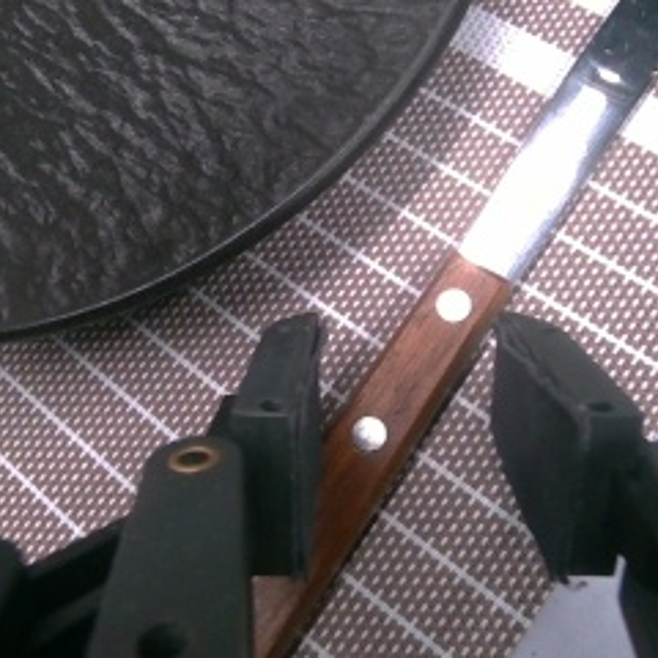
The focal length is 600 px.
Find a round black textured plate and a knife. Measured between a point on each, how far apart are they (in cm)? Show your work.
Round black textured plate: pixel (31, 152), depth ≈ 12.2 cm
Knife: pixel (379, 426), depth ≈ 11.1 cm
Gap across the image ≈ 8.9 cm
Depth gap = 12.2 − 11.1 = 1.1 cm
Distance = √(gap across the image² + depth gap²) = √(8.9² + 1.1²) = 9.0 cm
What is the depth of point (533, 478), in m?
0.083
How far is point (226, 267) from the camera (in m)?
0.125
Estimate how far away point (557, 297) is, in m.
0.115
